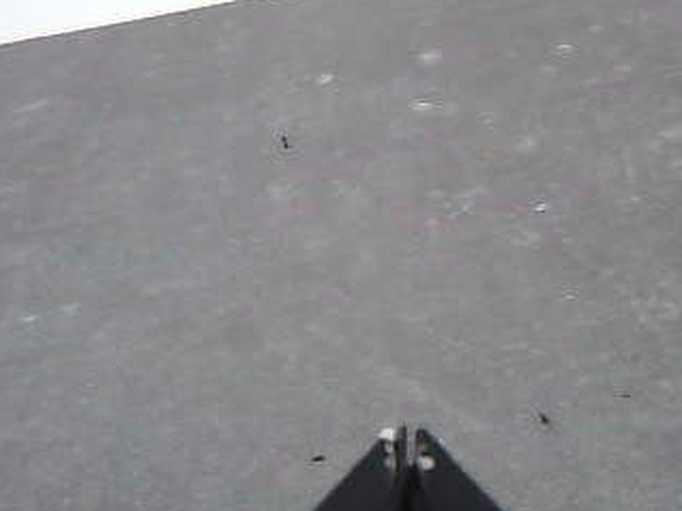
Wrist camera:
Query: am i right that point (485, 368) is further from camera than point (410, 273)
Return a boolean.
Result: False
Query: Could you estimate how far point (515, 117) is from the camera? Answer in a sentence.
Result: In camera coordinates, point (515, 117) has a depth of 50.2 cm.
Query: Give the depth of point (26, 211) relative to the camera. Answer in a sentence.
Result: Looking through the camera, point (26, 211) is about 51.0 cm away.
